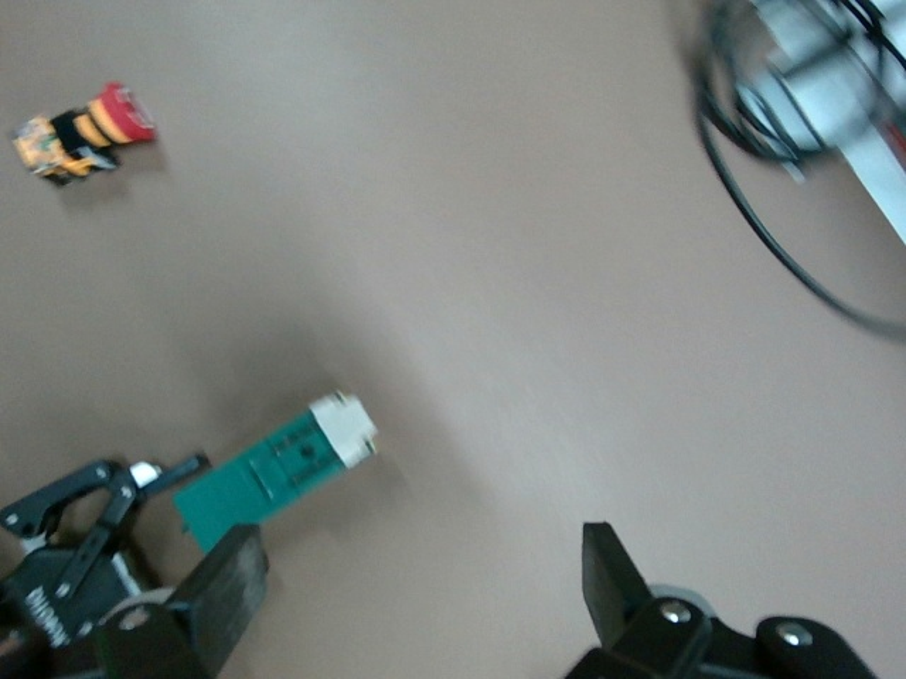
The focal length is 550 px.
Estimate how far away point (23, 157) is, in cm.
37.6
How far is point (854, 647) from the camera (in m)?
0.373
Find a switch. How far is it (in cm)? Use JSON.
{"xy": [268, 474], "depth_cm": 33.4}
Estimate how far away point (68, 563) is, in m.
0.311
